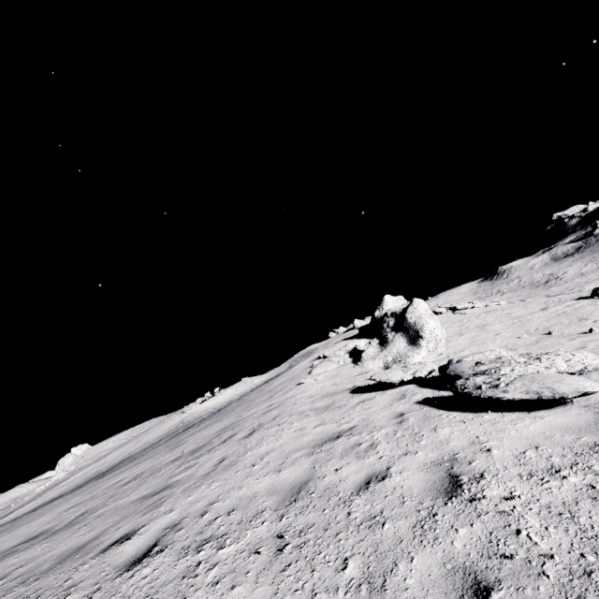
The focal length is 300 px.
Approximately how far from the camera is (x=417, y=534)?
2.80m

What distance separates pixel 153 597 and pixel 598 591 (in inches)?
153

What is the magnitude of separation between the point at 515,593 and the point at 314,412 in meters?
6.53

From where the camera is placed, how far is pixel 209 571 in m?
3.31

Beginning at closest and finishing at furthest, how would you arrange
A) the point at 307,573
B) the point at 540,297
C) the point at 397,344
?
the point at 307,573
the point at 397,344
the point at 540,297

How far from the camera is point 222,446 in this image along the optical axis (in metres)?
8.12

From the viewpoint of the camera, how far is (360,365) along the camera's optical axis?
1302cm

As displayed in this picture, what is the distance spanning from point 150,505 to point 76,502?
558cm

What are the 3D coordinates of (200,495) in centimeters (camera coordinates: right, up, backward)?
(-175, -347, -529)

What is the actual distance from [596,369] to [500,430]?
343cm

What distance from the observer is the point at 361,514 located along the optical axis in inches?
134

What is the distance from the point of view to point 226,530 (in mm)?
3975

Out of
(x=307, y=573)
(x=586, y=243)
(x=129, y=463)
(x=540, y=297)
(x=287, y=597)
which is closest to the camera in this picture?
(x=287, y=597)

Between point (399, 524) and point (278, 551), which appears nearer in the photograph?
point (399, 524)

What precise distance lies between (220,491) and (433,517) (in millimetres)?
3647

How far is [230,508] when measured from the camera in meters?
4.47

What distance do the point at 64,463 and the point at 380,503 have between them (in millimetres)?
69872

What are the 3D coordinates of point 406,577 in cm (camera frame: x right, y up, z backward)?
(86, -222, -240)

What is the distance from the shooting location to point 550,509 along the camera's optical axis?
260 cm

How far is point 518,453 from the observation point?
3.61m

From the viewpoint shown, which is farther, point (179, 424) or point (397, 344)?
point (179, 424)

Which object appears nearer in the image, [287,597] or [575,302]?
[287,597]

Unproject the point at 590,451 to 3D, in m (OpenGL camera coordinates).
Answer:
(3.22, -1.68, -3.32)
